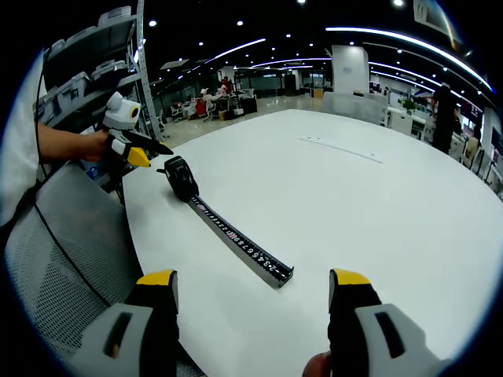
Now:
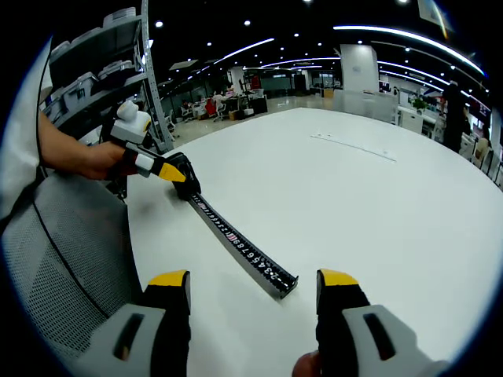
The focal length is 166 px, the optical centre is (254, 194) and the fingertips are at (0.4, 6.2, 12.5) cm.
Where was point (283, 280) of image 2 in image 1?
[280, 271]
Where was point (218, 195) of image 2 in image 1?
[216, 197]
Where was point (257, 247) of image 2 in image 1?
[256, 244]
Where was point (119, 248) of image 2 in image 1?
[122, 249]
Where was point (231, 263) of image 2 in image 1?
[232, 259]
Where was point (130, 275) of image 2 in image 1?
[136, 274]
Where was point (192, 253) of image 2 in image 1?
[194, 251]
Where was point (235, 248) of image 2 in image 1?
[236, 245]
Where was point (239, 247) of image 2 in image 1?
[239, 244]
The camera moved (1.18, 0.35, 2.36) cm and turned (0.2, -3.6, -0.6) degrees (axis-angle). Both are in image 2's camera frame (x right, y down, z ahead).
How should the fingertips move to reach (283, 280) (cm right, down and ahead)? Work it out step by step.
Match in image 1: (280, 271)
Lens distortion: too large to triangulate
Depth by eye ≈ 15.0 cm
Right of the camera ≈ 2.9 cm
Down from the camera ≈ 8.6 cm
Offset = (right, down, depth) - fingertips = (2.9, 8.6, 15.0) - (0.4, 6.2, 12.5) = (2.5, 2.4, 2.5) cm
Is that point where the fingertips would close? no
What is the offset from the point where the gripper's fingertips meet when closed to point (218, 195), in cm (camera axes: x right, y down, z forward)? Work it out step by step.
Match in image 1: (216, 197)
Lens distortion: small
Without the rotation = (216, 197) rotated by (-0.2, 3.6, 0.6) degrees = (227, 197)
Parallax in x = 227 - 218 = 9 px, too small to triangulate
Depth by eye ≈ 31.0 cm
Right of the camera = (x - centre x) * depth / focal length = (218 - 254) * 31.0 / 166 = -6.7 cm
Down from the camera = (y - centre y) * depth / focal length = (195 - 194) * 31.0 / 166 = 0.2 cm
Offset = (right, down, depth) - fingertips = (-6.7, 0.2, 31.0) - (0.4, 6.2, 12.5) = (-7.1, -6.0, 18.5) cm
Is that point where the fingertips would close? no
